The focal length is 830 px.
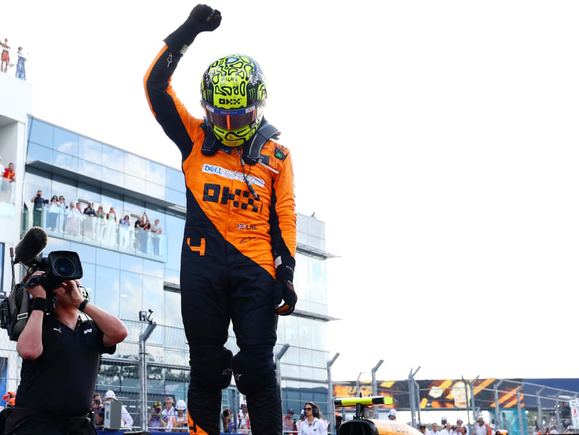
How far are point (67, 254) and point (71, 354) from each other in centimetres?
51

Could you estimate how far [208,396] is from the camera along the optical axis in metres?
4.30

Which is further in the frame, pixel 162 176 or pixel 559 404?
pixel 162 176

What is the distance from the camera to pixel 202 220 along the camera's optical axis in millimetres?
4455

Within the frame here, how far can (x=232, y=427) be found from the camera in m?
15.2

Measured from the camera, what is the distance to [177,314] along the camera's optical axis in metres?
36.0

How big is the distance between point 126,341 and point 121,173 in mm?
15126

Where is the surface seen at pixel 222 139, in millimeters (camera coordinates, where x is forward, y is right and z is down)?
(4577, -371, -429)

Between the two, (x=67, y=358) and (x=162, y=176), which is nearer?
(x=67, y=358)

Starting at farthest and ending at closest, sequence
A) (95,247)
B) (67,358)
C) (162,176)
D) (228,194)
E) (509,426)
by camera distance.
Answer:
(162,176)
(95,247)
(509,426)
(228,194)
(67,358)

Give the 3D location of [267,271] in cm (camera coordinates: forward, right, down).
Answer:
(437, -12, 28)

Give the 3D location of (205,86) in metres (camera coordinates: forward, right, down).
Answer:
(4.49, -0.45, -0.71)

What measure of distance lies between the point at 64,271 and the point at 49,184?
29417 millimetres

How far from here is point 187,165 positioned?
4.64 m

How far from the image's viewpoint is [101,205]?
31.6m

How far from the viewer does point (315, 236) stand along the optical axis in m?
50.4

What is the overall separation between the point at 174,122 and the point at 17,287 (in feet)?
4.56

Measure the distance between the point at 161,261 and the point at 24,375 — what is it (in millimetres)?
29154

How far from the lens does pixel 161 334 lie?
1417cm

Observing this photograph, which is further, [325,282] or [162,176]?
[325,282]

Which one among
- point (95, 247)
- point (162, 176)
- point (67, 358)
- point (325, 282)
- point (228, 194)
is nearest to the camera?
point (67, 358)

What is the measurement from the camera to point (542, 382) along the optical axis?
5166 centimetres

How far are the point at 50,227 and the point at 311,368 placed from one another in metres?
14.5
